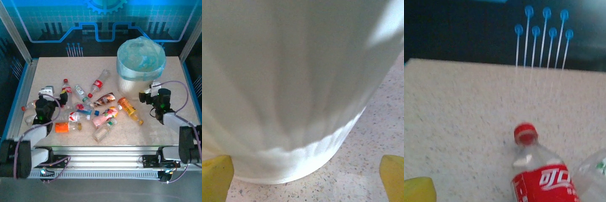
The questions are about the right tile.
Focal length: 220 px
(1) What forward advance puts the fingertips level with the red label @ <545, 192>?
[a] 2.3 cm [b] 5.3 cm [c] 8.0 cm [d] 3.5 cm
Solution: c
